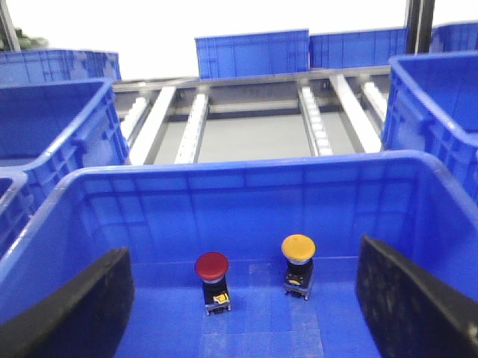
Q: To grab the yellow button @ (297, 246), do I steer left or right?
A: Right, as far as I can tell.
Q: How much more forward travel do the fingers need to be level with the yellow button @ (297, 246)?
A: 26.4 cm or so.
Q: tcp to the red button @ (211, 266) along the approach axis, how far
A: The red button @ (211, 266) is 25.2 cm ahead.
Q: Relative to my gripper, is the red button @ (211, 266) on the left or the right?
A: It's left for the red button @ (211, 266).
